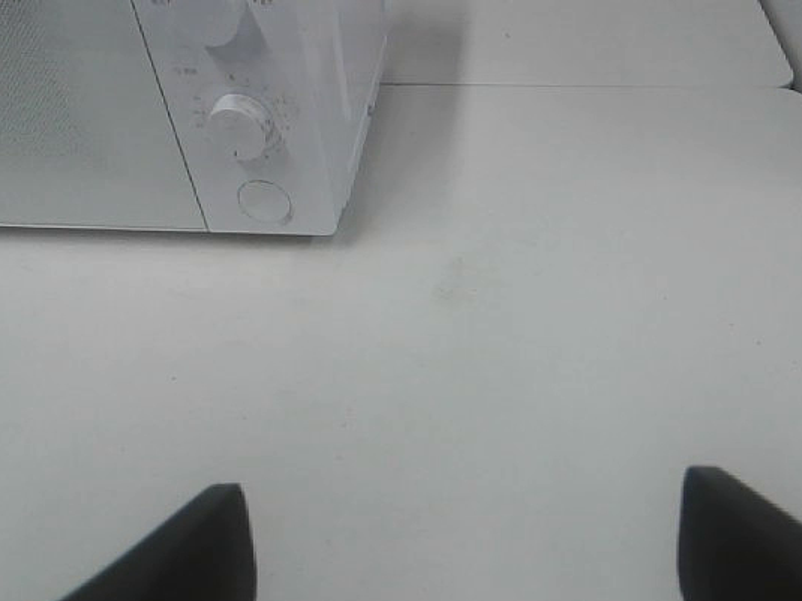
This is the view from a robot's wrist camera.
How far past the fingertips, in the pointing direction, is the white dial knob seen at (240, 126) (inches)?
14.5
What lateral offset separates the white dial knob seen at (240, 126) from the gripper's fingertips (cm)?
12.1 to the left
